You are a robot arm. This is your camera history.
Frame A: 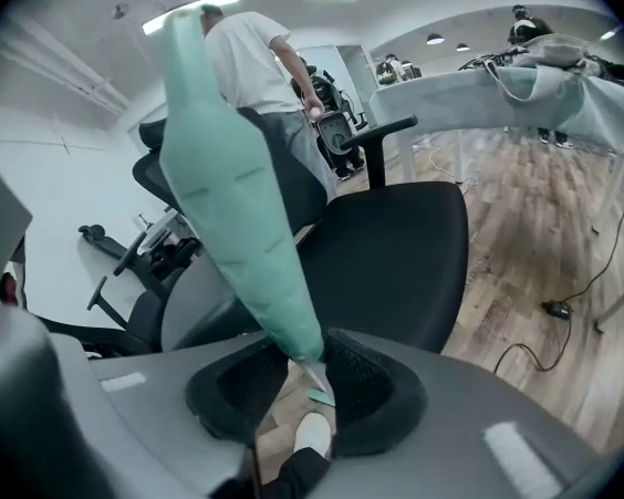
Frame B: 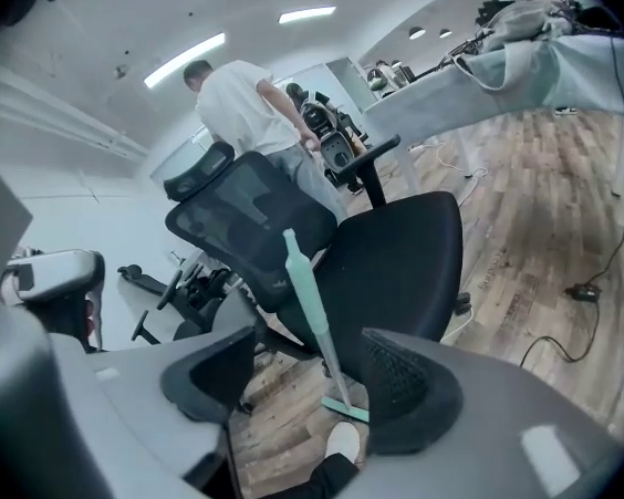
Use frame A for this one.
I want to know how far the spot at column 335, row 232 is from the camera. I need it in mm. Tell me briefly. Looks like 473 mm.
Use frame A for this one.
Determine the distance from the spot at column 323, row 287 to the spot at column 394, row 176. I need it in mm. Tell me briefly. Roughly 1562 mm.
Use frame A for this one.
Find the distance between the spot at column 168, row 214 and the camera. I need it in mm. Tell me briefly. Around 1428 mm.
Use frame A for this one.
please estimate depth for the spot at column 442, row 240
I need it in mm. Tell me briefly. 279 mm, roughly.
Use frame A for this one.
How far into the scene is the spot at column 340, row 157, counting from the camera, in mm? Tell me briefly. The depth is 1911 mm.
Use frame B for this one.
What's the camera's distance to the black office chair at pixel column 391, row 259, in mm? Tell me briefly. The black office chair at pixel column 391, row 259 sits about 383 mm away.
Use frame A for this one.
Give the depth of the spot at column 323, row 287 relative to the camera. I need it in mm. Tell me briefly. Close to 362 mm.
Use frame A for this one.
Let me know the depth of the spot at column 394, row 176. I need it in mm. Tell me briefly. Maybe 1461 mm.
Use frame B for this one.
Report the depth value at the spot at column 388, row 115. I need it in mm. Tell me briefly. It's about 520 mm away.
